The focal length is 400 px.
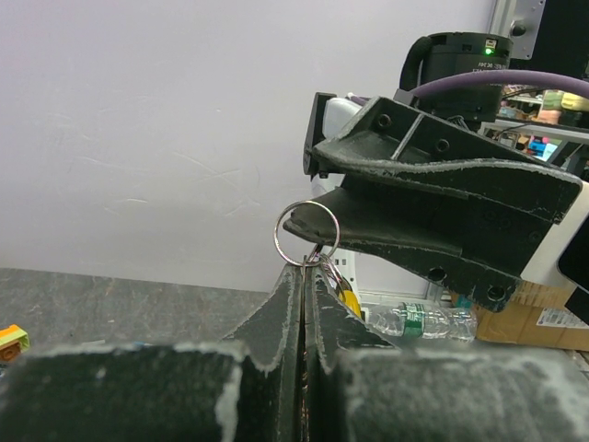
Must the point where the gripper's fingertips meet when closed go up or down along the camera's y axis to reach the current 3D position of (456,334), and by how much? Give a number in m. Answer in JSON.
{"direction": "down", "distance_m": 0.194}

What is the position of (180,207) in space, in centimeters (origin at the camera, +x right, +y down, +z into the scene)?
(-23.6, -2.8, 83.8)

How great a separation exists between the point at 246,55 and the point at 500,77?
606 mm

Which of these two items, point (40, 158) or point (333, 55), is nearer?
point (333, 55)

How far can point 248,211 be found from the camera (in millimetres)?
835

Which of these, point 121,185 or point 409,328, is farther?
point 121,185

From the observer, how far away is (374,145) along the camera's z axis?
0.170 meters

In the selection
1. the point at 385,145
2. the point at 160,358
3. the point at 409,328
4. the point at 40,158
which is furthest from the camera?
the point at 40,158

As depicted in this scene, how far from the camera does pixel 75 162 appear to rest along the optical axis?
0.815m

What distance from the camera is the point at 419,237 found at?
176 millimetres

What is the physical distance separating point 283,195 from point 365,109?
2.111 feet

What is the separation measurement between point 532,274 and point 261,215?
0.673 m

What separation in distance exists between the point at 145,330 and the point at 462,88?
65.2 centimetres

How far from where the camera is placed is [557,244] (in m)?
0.190

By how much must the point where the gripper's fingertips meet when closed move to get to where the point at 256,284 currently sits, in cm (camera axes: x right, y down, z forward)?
(-8.8, 12.1, 74.2)

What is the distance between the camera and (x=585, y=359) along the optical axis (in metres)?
0.721

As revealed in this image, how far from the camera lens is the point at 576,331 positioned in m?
0.716

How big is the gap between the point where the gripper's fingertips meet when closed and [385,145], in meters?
0.071

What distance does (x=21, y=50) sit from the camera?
746 millimetres

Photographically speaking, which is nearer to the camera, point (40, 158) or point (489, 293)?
point (489, 293)

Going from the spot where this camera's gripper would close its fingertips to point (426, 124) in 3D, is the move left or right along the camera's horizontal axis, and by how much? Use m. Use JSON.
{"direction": "right", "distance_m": 0.058}

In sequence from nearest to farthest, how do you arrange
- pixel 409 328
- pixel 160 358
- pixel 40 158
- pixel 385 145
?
pixel 160 358
pixel 385 145
pixel 409 328
pixel 40 158

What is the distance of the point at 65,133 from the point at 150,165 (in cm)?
17.2

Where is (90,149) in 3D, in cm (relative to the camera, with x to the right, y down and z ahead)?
(-40.6, -14.2, 80.5)

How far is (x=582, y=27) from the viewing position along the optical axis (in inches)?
29.13

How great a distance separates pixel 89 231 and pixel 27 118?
0.818ft

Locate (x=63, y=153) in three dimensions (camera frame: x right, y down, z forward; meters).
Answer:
(-0.463, -0.136, 0.810)
